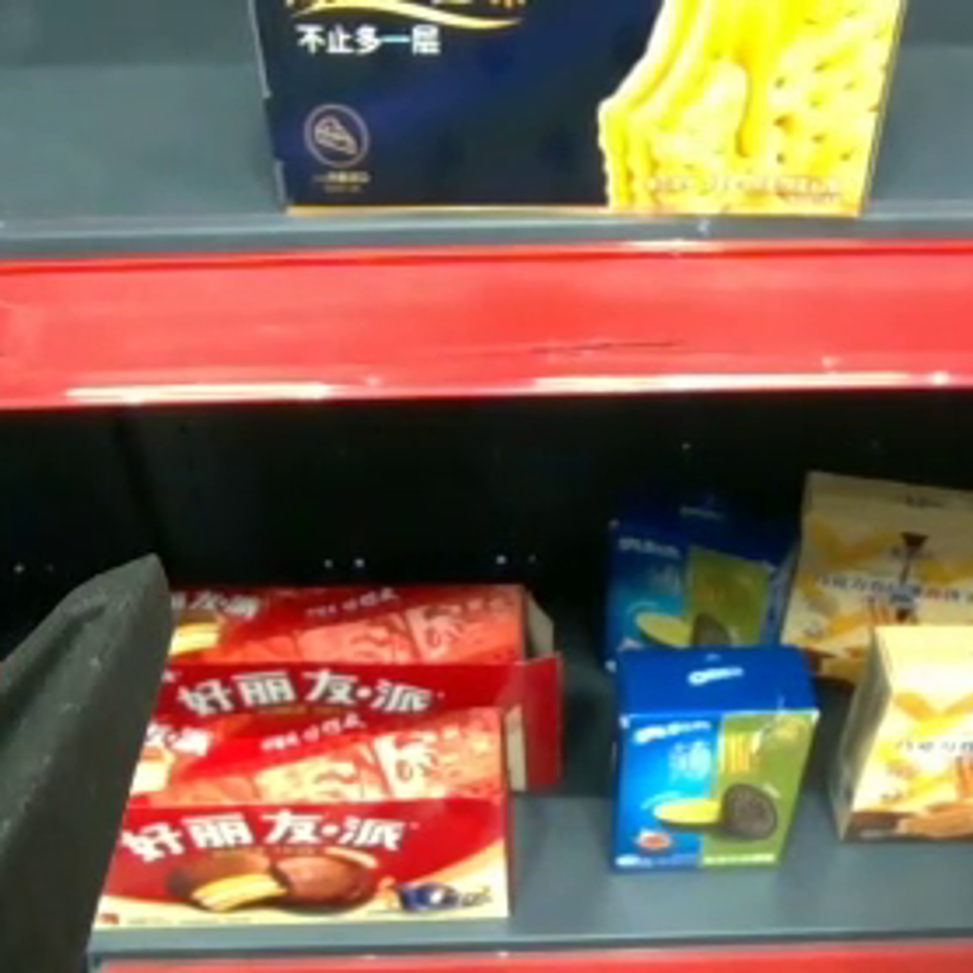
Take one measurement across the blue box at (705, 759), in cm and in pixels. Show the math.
Actual size ≈ 9.7 cm
Opposite edges: (621, 759), (806, 759)
Apparent size = 806 - 621 = 185 px
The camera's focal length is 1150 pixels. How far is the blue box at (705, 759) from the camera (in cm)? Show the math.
Distance from the camera = focal length × actual size / apparent size = 1150 × 9.7 / 185 = 60.3 cm
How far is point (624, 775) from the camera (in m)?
0.591
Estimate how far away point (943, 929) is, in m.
0.640
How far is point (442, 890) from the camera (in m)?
0.608
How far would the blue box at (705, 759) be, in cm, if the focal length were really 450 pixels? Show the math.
Distance from the camera = focal length × actual size / apparent size = 450 × 9.7 / 185 = 23.6 cm
